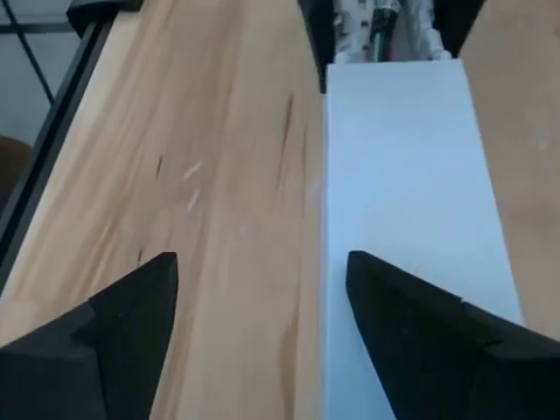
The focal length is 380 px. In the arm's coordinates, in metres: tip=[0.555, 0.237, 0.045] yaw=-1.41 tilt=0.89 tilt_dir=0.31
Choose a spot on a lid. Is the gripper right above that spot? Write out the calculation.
Lid: at (403, 152)
Spot straight below the gripper: (283, 321)
Error right in the picture: about 0.046 m
Error up in the picture: about 0.040 m
Picture right, in the arm's axes = (cos(yaw), sin(yaw)) = (cos(-1.41), sin(-1.41)) = (0.160, -0.987)
Picture up, in the arm's axes = (-sin(yaw), cos(yaw)) = (0.987, 0.160)
Move = error right * picture right + error up * picture up = 0.046 * (0.160, -0.987) + 0.040 * (0.987, 0.160) = (0.047, -0.039) m
Goal = tip + move = (0.555, 0.237) + (0.047, -0.039) = (0.602, 0.198) m
Length of the move = sqrt(0.047^2 + (-0.039)^2) = 0.061 m
Lined up (within 0.02 m)? 0.061 >= 0.02, so no
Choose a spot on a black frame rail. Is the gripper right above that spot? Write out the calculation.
Black frame rail: at (60, 105)
Spot straight below the gripper: (283, 321)
Error right in the picture: about -0.129 m
Error up in the picture: about 0.137 m
Picture right, in the arm's axes = (cos(yaw), sin(yaw)) = (cos(-1.41), sin(-1.41)) = (0.160, -0.987)
Picture up, in the arm's axes = (-sin(yaw), cos(yaw)) = (0.987, 0.160)
Move = error right * picture right + error up * picture up = -0.129 * (0.160, -0.987) + 0.137 * (0.987, 0.160) = (0.115, 0.149) m
Goal = tip + move = (0.555, 0.237) + (0.115, 0.149) = (0.670, 0.386) m
Length of the move = sqrt(0.115^2 + 0.149^2) = 0.188 m
Lined up (within 0.02 m)? 0.188 >= 0.02, so no
